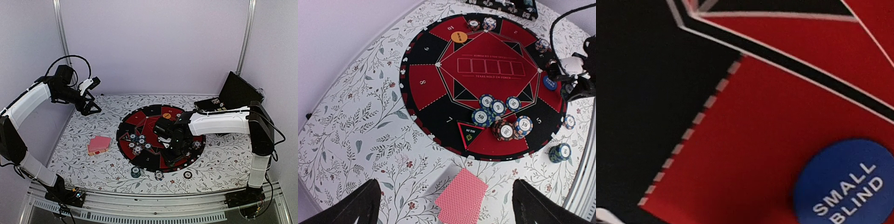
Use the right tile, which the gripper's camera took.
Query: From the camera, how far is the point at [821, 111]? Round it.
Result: The point at [821, 111] sits about 11 centimetres away.
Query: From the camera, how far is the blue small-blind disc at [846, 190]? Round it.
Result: The blue small-blind disc at [846, 190] sits about 11 centimetres away.
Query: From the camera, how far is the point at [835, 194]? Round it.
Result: The point at [835, 194] sits about 11 centimetres away.
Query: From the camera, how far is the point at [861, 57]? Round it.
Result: The point at [861, 57] sits about 10 centimetres away.
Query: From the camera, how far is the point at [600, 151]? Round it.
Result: The point at [600, 151] sits about 11 centimetres away.
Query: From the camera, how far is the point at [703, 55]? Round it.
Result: The point at [703, 55] sits about 10 centimetres away.
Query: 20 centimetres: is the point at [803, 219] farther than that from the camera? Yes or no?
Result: No.
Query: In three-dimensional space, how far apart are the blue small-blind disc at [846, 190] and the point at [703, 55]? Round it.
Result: I'd say 8 centimetres.
